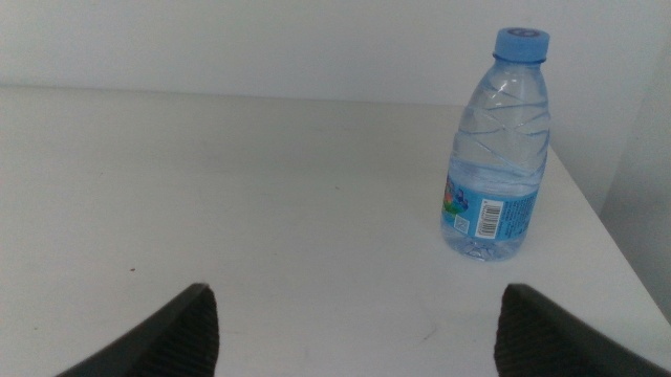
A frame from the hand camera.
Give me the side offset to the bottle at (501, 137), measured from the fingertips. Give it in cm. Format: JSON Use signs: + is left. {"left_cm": -10.3}
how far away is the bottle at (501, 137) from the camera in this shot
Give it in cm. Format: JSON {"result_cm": 31.5}
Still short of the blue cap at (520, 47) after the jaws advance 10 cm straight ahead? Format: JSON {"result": true}
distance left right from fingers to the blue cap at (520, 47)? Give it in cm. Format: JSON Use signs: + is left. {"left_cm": -10.5}
